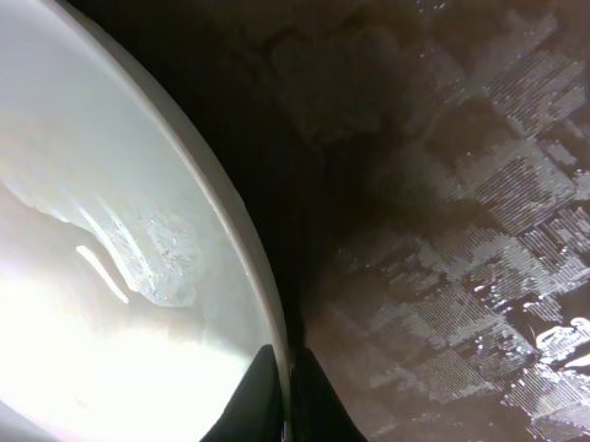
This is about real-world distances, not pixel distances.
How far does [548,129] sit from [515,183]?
1.1cm

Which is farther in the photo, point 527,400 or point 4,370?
point 4,370

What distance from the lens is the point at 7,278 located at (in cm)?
13.1

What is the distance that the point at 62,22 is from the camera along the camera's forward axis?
8.2 cm

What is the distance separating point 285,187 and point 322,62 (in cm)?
2.7

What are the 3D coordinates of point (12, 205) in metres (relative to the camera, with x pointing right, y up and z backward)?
(-0.084, 0.005, -0.116)

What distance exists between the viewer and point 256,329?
106mm

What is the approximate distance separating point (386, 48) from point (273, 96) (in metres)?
0.023

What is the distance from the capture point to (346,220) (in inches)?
3.41

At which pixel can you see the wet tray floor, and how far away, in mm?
(486, 221), 78 mm

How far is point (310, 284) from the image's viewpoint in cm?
9.6

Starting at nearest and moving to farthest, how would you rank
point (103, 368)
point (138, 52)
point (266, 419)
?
point (266, 419)
point (138, 52)
point (103, 368)

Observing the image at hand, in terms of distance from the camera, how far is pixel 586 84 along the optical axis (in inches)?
2.56

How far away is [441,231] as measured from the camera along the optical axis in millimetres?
82

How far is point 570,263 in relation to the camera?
0.077 metres

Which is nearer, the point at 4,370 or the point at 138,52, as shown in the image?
the point at 138,52

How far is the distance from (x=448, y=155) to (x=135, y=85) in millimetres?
66

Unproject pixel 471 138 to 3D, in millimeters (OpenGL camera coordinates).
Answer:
(32, 15, -73)
